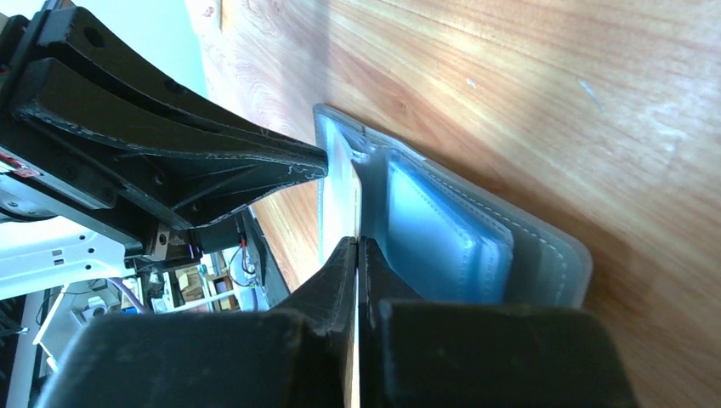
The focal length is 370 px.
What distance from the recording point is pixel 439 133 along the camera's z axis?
117 mm

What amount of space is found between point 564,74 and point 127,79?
15.0 centimetres

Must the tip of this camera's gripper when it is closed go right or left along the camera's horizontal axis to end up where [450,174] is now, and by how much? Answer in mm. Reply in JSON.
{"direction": "right", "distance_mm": 35}

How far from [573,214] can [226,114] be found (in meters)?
0.148

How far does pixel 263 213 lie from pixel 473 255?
0.345 m

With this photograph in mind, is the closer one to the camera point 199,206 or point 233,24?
point 199,206

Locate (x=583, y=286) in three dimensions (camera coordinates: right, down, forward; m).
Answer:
(0.050, 0.019, 0.080)

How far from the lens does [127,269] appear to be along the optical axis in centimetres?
42.6

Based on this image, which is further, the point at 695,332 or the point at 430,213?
the point at 430,213

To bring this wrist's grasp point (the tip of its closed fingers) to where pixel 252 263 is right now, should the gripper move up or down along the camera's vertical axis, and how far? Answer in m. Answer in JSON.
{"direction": "down", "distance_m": 0.072}

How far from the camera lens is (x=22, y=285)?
1.223 ft

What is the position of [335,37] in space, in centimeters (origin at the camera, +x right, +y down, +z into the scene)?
(-1.0, -7.5, 16.6)

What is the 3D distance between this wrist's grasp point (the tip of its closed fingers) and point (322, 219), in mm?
77

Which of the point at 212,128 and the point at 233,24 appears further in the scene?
the point at 233,24

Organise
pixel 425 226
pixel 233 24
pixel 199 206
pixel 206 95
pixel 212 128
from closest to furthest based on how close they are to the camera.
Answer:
pixel 425 226 < pixel 212 128 < pixel 199 206 < pixel 233 24 < pixel 206 95

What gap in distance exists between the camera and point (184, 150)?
0.151 metres

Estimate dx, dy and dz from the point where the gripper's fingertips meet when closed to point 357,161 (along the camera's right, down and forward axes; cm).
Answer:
(0.6, -3.4, -0.1)

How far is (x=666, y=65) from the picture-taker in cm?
6.1

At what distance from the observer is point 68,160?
13.2 cm

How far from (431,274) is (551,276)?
38mm

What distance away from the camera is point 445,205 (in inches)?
4.22

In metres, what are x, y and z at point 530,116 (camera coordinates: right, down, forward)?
(0.041, -0.020, 0.086)

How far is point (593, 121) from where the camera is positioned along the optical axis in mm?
74

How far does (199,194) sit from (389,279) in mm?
122

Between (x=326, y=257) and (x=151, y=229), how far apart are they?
100 mm

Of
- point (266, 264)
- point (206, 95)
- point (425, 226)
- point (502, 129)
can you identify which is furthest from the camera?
point (206, 95)

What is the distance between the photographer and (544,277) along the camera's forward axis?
87 millimetres
